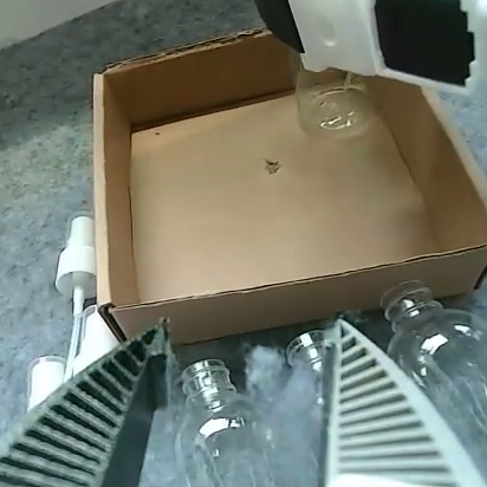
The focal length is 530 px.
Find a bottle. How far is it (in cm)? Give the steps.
Position in the image: (225, 443)
Endpoints: (183, 468), (272, 446)
Apparent span = √((272 − 183)² + (468 − 446)²) = 92 px
True span ≈ 3.5 cm
Distance = focal length × true span / apparent span = 530 × 3.5 / 92 = 20.2 cm
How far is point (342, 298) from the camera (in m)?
0.21
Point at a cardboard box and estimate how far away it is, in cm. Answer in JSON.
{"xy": [241, 222], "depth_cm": 26.3}
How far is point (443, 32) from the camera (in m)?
0.14
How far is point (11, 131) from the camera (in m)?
0.34
